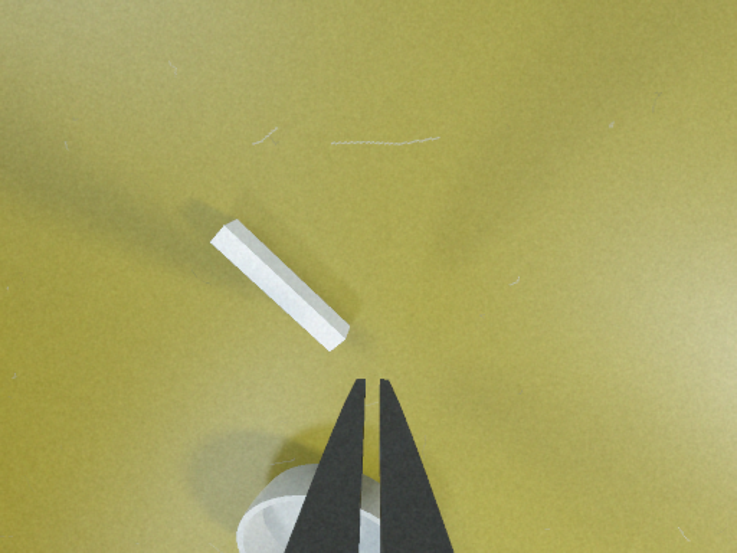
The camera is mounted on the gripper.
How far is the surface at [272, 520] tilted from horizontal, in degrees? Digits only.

1

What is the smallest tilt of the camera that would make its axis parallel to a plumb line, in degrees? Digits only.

24

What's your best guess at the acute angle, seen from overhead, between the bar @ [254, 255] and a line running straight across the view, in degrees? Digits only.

45

